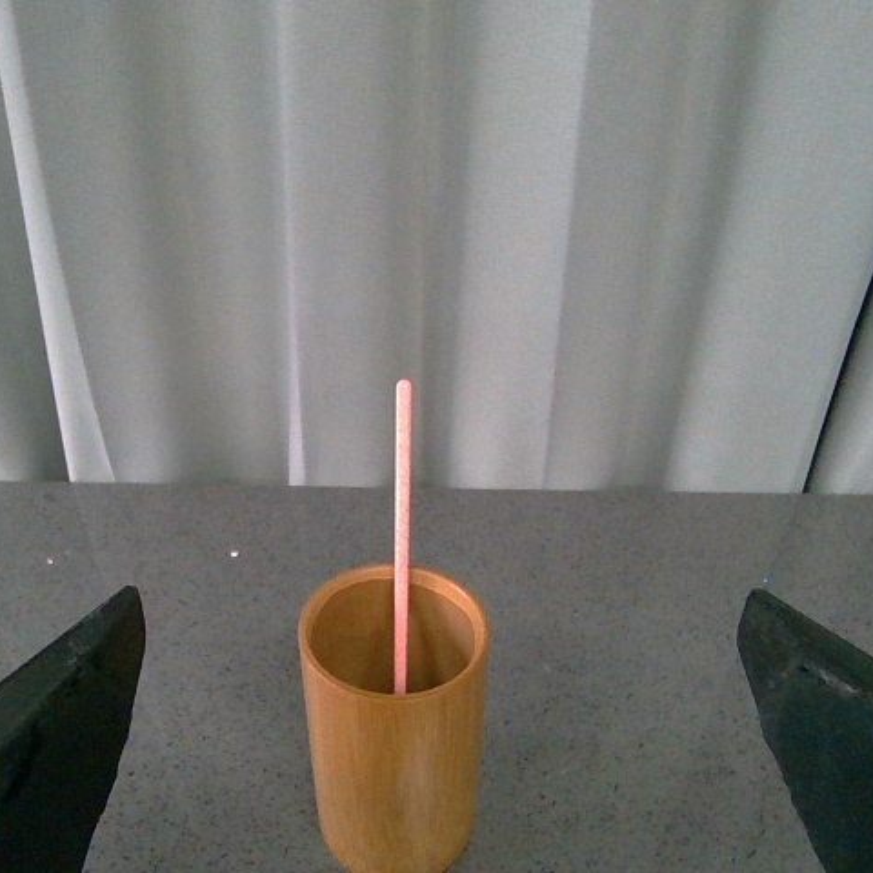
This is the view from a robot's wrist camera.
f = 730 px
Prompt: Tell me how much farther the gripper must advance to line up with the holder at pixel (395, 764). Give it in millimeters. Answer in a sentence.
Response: The forward offset of the holder at pixel (395, 764) from the gripper's fingertips along the gripper's axis is 117 mm.

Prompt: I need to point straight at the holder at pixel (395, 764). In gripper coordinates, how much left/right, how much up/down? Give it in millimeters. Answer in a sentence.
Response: The alignment correction needed for the holder at pixel (395, 764) in the gripper's frame is 3 mm right and 195 mm down.

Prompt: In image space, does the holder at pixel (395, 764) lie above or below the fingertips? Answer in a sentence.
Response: In the image, the holder at pixel (395, 764) is below the fingertips.

